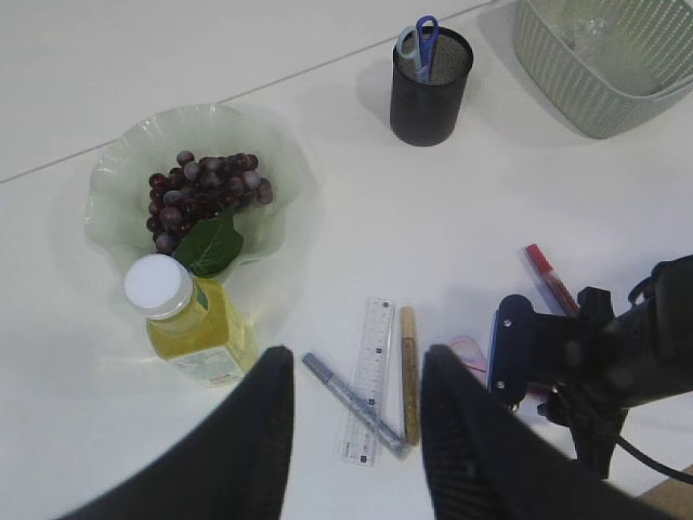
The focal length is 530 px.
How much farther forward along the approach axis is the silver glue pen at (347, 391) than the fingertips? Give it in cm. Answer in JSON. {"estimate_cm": 31.9}
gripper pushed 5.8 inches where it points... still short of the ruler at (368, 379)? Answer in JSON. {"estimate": true}
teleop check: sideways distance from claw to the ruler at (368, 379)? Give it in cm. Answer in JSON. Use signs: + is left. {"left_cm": -1.6}
